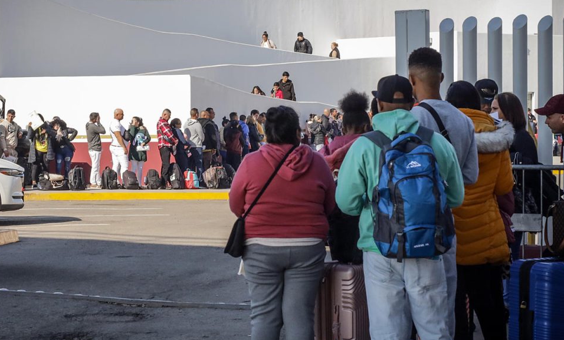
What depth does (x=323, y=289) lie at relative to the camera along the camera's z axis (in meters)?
5.60

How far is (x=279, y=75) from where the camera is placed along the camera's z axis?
34.9 meters

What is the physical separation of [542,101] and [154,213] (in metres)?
10.8

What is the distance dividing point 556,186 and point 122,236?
7.69 m

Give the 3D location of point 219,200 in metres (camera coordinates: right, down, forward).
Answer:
(-1.36, 0.65, 21.49)

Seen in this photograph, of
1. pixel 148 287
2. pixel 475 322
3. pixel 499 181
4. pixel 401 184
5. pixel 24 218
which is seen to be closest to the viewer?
pixel 401 184

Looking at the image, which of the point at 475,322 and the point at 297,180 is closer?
the point at 297,180

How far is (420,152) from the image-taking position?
4.78 m

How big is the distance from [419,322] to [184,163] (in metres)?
19.3

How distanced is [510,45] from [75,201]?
21.8 metres

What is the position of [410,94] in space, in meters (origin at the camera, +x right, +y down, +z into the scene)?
(0.65, -0.38, 5.09)

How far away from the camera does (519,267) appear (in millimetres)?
5290

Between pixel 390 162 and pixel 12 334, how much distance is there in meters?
4.13

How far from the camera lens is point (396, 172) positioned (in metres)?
4.75

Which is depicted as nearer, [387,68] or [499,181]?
[499,181]

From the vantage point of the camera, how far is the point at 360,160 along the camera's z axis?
16.1 feet

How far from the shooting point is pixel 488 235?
562 centimetres

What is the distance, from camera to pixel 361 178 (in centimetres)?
492

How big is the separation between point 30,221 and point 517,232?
34.3 feet

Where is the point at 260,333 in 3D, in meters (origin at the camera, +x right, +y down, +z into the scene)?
(-0.12, 0.89, 5.42)

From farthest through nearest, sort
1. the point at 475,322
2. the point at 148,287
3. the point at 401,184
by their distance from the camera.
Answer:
the point at 148,287 > the point at 475,322 > the point at 401,184

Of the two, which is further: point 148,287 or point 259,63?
point 259,63

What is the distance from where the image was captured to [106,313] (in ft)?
28.0
